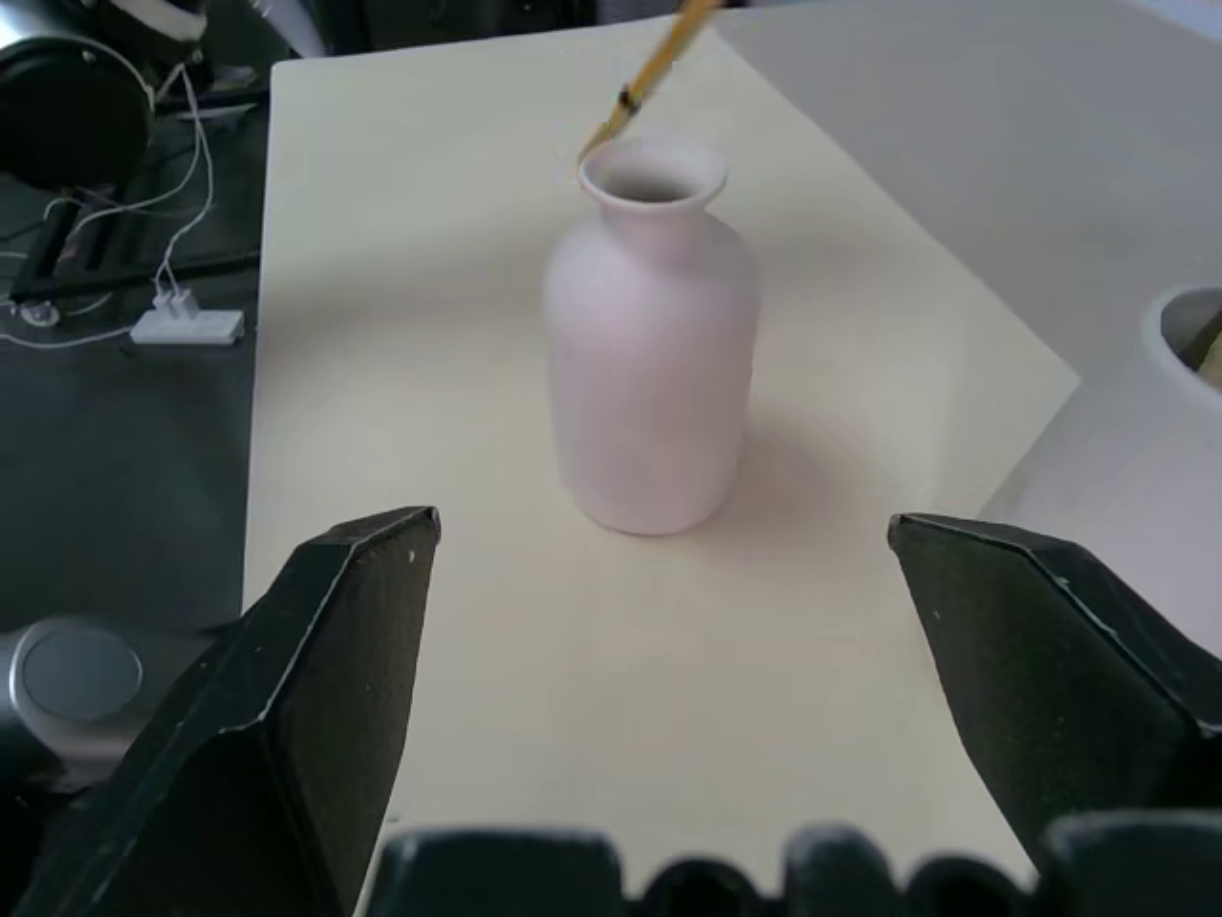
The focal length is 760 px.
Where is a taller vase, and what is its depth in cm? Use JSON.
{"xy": [652, 291], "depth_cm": 23.2}
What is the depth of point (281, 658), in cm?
6.1
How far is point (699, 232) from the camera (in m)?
0.23
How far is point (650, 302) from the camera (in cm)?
23.3
